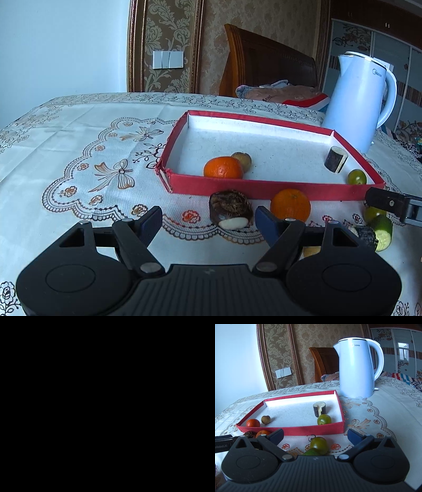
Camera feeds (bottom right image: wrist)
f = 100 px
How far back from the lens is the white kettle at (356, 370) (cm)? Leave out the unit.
30.7
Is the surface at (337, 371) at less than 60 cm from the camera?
No
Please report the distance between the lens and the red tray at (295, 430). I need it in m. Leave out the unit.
0.201
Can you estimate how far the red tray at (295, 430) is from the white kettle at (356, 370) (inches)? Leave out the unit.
11.1
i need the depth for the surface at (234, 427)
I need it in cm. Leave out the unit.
28.3
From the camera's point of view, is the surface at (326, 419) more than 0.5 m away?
No
